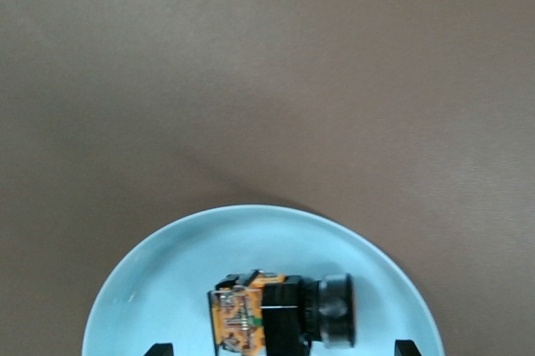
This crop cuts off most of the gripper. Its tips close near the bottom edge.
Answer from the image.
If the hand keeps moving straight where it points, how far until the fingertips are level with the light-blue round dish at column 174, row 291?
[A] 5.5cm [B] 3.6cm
[B] 3.6cm
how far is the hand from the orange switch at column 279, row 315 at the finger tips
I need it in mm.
15mm
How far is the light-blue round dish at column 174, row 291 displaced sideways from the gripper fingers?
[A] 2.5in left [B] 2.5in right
[A] 2.5in left
